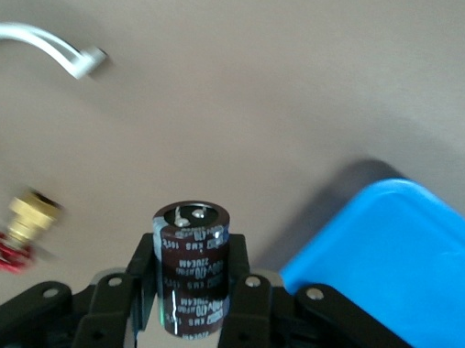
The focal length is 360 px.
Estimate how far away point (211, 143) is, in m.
0.335
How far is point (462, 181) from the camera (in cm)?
33.1
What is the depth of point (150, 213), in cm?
36.2
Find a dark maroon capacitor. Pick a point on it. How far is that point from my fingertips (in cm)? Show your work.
Where the fingertips would meet: pixel (192, 266), depth ≈ 16.4 cm
Dark maroon capacitor: pixel (190, 237), depth ≈ 12.6 cm
Ahead = object depth - fingertip depth = 12.6 - 16.4 = -3.8 cm
Right of the fingertips ≈ 0.2 cm
Down from the fingertips ≈ -2.5 cm
Total distance = √(ahead² + right² + down²) = √((-3.8)² + 0.2² + (-2.5)²) = 4.6 cm
